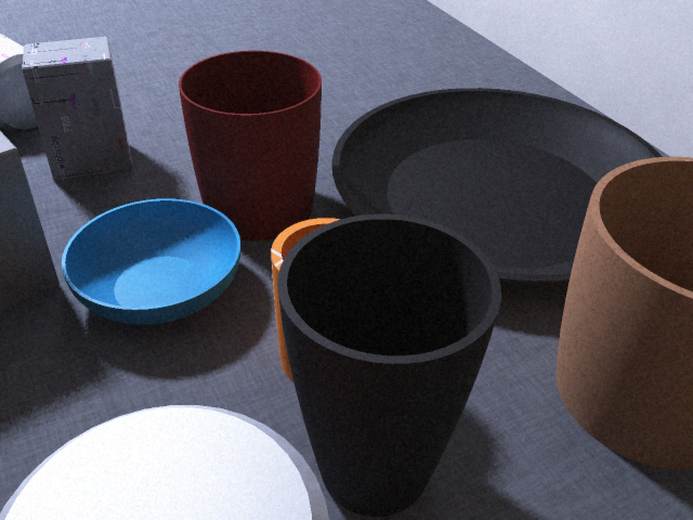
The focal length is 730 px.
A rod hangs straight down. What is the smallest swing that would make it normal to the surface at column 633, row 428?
83 deg
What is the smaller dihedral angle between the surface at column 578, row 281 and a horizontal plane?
88 deg
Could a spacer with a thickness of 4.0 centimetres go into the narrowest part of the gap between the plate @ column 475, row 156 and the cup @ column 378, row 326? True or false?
true
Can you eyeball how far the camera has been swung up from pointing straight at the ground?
50 deg
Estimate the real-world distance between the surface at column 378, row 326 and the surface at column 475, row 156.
22.6 centimetres
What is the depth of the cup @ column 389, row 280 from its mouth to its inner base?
9.6 centimetres
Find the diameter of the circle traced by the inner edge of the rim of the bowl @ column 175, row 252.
8.2 centimetres
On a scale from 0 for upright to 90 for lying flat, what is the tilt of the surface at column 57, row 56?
90 deg
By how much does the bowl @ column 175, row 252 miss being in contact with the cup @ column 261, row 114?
0.7 centimetres
